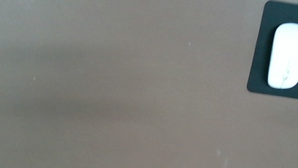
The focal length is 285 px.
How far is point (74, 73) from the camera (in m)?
0.521
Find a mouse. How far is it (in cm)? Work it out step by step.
Location: (287, 56)
Opposite edges: (282, 89), (293, 22)
Apparent size = √((293 − 282)² + (89 − 22)²) = 68 px
Real size ≈ 11.5 cm
Distance from the camera = focal length × real size ÷ apparent size = 285 × 11.5 ÷ 68 = 48.2 cm
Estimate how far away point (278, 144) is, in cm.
55.1
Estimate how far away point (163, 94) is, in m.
0.529
